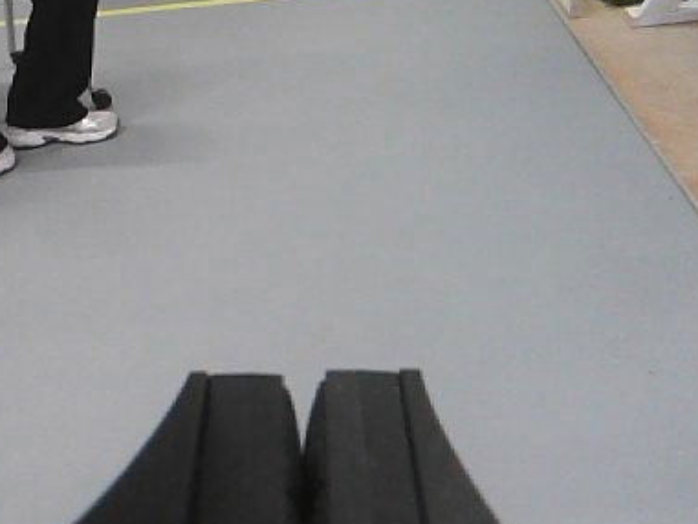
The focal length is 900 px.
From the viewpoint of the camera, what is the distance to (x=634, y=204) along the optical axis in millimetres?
1765

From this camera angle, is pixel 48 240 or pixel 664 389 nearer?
pixel 664 389

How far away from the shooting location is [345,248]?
1.726 meters

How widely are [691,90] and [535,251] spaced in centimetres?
73.1

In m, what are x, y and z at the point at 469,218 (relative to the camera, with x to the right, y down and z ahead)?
(0.235, -0.085, 1.774)

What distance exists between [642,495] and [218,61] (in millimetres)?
1820

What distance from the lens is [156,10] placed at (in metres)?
3.068

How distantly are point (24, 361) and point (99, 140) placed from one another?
2.780 ft

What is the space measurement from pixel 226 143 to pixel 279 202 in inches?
13.16

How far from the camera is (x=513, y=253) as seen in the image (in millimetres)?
1665

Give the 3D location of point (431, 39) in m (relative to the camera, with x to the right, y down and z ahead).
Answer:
(0.236, -0.638, 2.575)

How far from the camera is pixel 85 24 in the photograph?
211.4 cm

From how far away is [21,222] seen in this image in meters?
1.923

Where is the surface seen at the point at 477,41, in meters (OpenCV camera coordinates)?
(0.359, -0.619, 2.528)

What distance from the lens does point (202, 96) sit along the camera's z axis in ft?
7.887

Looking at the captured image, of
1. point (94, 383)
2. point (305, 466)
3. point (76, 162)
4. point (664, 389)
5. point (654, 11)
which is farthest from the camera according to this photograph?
point (654, 11)

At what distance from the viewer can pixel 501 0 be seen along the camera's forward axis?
9.140ft

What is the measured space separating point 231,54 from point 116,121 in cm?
53.2

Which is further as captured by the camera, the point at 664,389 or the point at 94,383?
the point at 94,383

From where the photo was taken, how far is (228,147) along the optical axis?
2.131 m

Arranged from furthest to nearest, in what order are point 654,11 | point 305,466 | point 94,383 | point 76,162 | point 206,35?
1. point 206,35
2. point 654,11
3. point 76,162
4. point 94,383
5. point 305,466

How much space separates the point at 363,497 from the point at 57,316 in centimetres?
161.0

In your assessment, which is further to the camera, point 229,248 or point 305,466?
point 229,248
